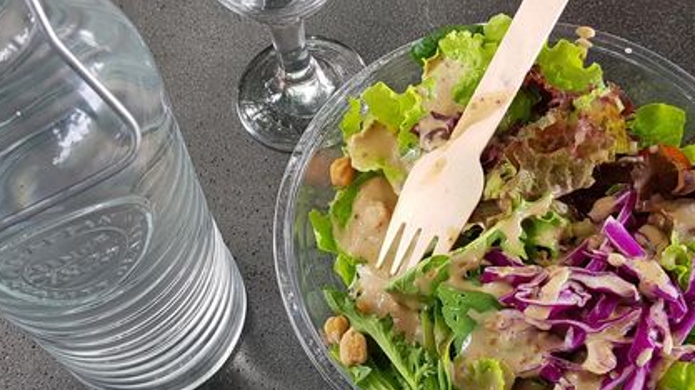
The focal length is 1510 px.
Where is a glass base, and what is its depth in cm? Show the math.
Pixel: (292, 94)
Endpoints: (244, 125), (350, 49)
Apparent size = √((350 - 244)² + (125 - 49)²) = 130 px
Real size ≈ 6.2 cm
Distance from the camera = focal length × real size / apparent size = 1510 × 6.2 / 130 = 72.0 cm
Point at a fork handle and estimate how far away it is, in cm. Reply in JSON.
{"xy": [520, 47], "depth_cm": 63.3}
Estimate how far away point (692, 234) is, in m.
0.61
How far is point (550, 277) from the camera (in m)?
0.59
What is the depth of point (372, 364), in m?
0.60
